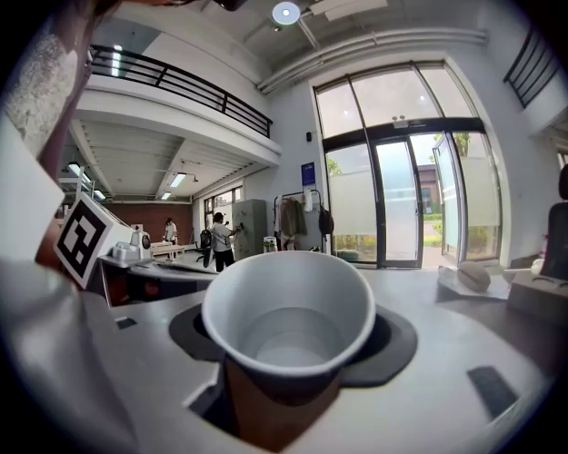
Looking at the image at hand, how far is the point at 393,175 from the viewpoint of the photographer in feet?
6.250

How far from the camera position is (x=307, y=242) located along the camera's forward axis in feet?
8.756

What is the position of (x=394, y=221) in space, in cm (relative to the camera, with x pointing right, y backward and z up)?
(192.1, -197.2, 8.6)

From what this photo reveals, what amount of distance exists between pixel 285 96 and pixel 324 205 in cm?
309.9

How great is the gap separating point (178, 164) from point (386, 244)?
5.016 metres

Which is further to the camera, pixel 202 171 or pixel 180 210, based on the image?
pixel 180 210

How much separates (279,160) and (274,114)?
54.55 inches

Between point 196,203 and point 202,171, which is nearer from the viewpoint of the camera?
point 202,171

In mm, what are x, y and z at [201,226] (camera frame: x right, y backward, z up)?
(-3870, -5876, -4)

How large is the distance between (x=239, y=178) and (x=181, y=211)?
4.196m

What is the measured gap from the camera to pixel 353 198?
7.859ft

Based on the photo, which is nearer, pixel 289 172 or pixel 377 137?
pixel 377 137

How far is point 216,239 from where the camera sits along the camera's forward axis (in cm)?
299.6

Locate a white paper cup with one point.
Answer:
(288, 320)

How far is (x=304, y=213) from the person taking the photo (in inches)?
104.85

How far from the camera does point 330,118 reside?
2.438m

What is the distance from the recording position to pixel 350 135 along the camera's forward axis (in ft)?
7.260

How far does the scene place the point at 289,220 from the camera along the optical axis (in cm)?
242.6
